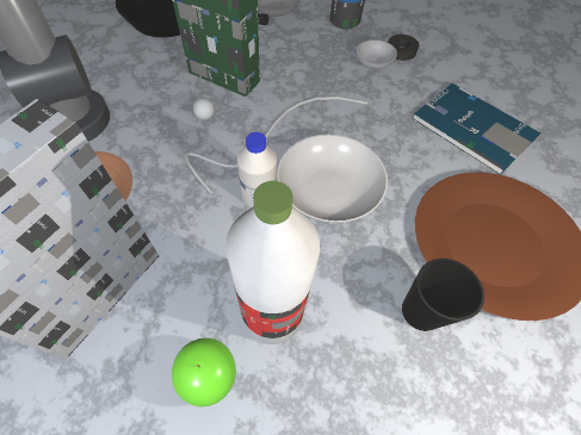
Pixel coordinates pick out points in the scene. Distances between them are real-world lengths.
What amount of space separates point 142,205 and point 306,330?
1.144ft

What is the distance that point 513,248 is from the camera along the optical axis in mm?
616

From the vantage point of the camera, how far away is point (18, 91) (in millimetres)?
573

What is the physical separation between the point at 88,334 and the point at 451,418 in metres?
0.504

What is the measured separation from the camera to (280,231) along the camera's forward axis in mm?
293

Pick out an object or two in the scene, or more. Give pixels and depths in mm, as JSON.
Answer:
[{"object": "book", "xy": [476, 128], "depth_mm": 736}, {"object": "plate", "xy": [507, 243], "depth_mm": 620}, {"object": "cup", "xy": [443, 294], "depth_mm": 543}]

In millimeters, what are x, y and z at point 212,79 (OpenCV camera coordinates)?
(-169, -298, 783)

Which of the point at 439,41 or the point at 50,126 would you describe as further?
the point at 439,41

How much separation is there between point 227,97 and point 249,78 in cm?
6.3

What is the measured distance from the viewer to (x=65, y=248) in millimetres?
390

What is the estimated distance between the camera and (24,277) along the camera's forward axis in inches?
14.14

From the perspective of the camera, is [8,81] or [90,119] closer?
[8,81]

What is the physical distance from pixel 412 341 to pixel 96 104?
70.3 centimetres

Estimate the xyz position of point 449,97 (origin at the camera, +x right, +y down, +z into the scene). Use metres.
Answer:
(0.318, -0.244, 0.778)

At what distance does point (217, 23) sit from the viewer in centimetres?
65.8

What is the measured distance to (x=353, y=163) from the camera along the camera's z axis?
2.224ft

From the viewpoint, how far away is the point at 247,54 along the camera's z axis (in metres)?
0.702

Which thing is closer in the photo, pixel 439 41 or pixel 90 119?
pixel 90 119
